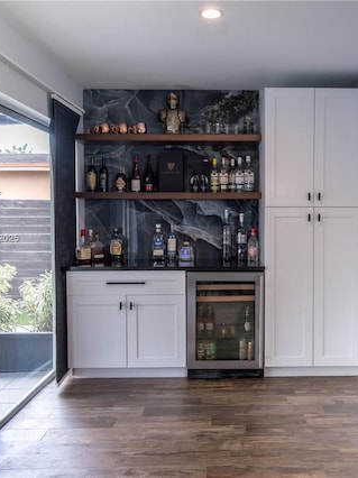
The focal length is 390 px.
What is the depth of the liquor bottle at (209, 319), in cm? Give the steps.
Opposite edges: (209, 305), (209, 336)
True size: about 25.1 cm
Apparent size = 336 - 305 = 31 px
Depth = focal length * true size / apparent size = 390 * 25.1 / 31 = 315.8 cm
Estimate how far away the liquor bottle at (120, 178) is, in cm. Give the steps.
Opposite edges: (120, 165), (120, 192)
True size: about 22.6 cm
Apparent size = 192 - 165 = 27 px
Depth = focal length * true size / apparent size = 390 * 22.6 / 27 = 326.4 cm
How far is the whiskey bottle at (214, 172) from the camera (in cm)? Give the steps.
Opposite edges: (214, 157), (214, 192)
True size: about 30.2 cm
Apparent size = 192 - 157 = 35 px
Depth = focal length * true size / apparent size = 390 * 30.2 / 35 = 336.5 cm
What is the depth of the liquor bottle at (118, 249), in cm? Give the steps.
Opposite edges: (117, 227), (117, 267)
True size: about 33.8 cm
Apparent size = 267 - 227 = 40 px
Depth = focal length * true size / apparent size = 390 * 33.8 / 40 = 329.5 cm
